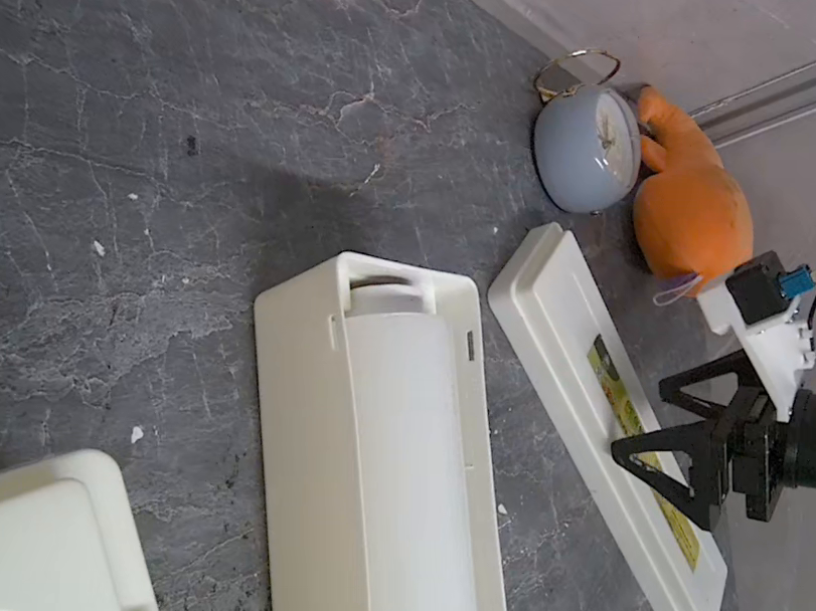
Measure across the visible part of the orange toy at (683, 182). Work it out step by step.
True size ~ 8.9 cm
Edges: (634, 214), (720, 158)
Apparent size = sqrt((720 - 634)**2 + (214 - 158)**2) = 103 px
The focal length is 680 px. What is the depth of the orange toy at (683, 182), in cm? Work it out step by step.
Depth = focal length * true size / apparent size = 680 * 8.9 / 103 = 58.8 cm
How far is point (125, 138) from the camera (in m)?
0.28
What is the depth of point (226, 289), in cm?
30.1
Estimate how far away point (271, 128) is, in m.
0.33
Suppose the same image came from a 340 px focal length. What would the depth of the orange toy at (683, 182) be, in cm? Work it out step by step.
Depth = focal length * true size / apparent size = 340 * 8.9 / 103 = 29.4 cm
